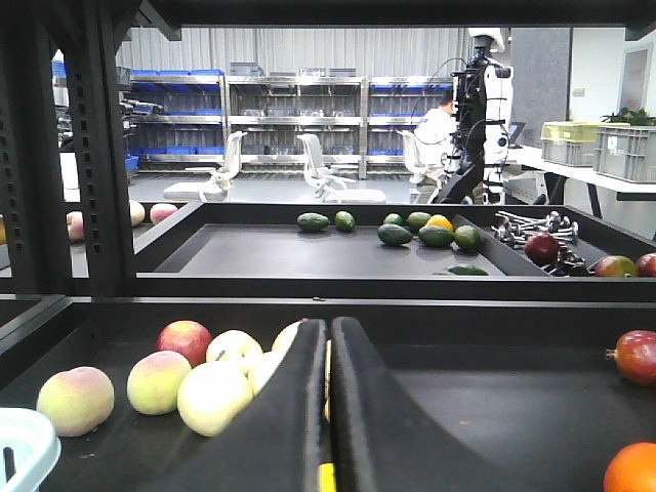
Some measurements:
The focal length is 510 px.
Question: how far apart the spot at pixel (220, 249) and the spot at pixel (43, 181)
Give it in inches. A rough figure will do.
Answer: approximately 20 in

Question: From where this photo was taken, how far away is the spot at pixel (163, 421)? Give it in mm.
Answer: approximately 616 mm

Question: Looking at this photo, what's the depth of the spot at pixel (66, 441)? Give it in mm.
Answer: approximately 577 mm

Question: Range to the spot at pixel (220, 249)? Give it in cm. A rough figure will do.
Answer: approximately 130 cm

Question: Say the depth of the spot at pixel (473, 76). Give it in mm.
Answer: approximately 2357 mm

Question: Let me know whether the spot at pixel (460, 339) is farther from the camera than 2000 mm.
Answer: nope

